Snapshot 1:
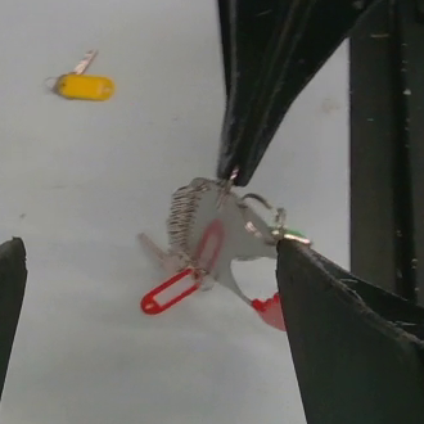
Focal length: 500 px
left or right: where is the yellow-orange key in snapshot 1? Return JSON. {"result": "left"}
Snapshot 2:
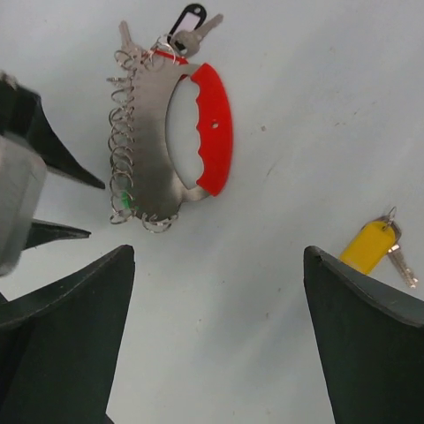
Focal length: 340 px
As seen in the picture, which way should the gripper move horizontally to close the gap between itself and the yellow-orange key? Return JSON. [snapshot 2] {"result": "right"}
